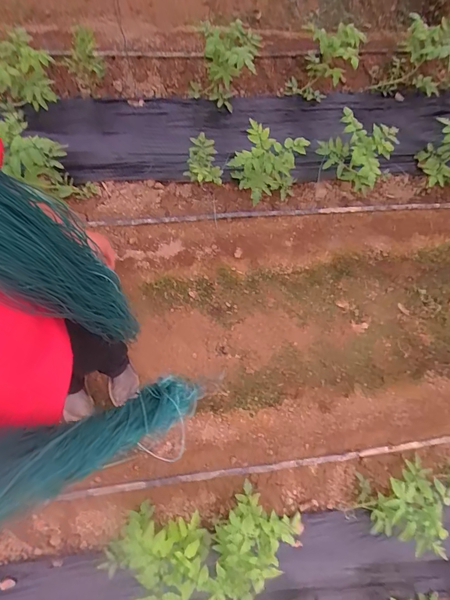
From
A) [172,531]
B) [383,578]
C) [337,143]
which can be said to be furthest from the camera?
[337,143]

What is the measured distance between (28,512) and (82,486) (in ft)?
0.61

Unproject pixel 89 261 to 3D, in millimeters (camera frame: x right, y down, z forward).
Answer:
(-206, -58, 565)

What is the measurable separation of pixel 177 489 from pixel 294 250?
0.93 m

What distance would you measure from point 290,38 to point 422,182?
33.96 inches

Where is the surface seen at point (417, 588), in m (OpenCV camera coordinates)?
(0.642, 0.959, 1.233)

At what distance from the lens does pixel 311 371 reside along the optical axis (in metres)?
1.45

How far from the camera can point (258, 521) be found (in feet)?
3.36

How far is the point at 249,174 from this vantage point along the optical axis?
1.36 meters

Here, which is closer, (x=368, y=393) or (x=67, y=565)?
(x=67, y=565)

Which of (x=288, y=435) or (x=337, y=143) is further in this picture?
(x=337, y=143)

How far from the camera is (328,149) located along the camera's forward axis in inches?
56.02

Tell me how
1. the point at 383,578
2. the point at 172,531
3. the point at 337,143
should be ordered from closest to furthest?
1. the point at 172,531
2. the point at 383,578
3. the point at 337,143

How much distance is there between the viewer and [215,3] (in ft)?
5.89

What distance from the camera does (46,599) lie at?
112.3cm

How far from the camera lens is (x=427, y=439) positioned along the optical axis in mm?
1306

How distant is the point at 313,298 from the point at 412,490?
0.73m

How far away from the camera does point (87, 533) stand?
1158mm

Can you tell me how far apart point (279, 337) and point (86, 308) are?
37.95 inches

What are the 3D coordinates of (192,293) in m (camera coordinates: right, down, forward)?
(-0.125, -0.025, 1.409)

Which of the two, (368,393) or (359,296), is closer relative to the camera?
(368,393)

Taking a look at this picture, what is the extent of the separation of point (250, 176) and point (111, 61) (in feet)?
2.49

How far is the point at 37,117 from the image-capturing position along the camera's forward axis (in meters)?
1.48
